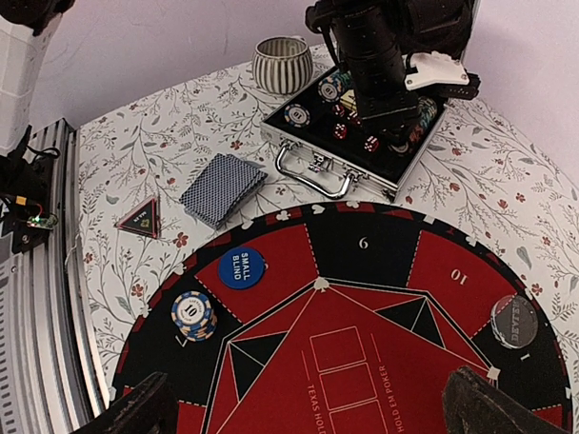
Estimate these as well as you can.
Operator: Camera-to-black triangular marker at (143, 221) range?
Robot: I'd estimate 14.3 inches.
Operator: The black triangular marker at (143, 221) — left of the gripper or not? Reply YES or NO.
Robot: YES
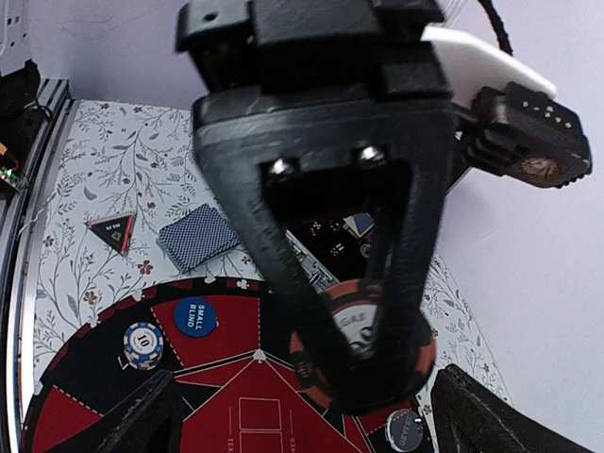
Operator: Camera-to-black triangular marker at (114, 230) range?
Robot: I'd estimate 13.8 inches.
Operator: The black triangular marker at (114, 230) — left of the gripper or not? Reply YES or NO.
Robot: YES
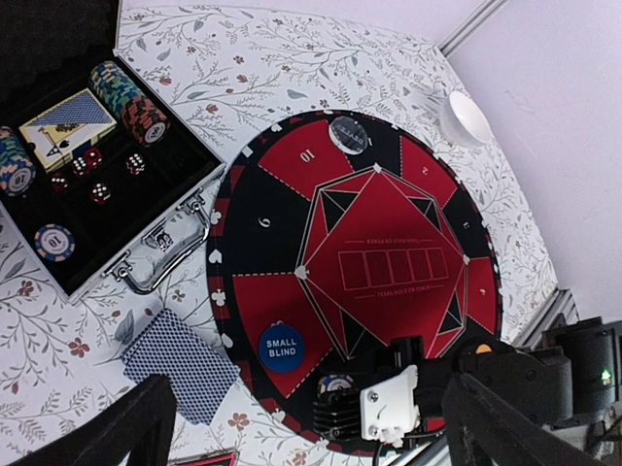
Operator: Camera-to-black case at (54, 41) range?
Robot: I'd estimate 8.6 inches.
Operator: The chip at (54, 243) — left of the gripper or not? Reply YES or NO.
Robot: YES
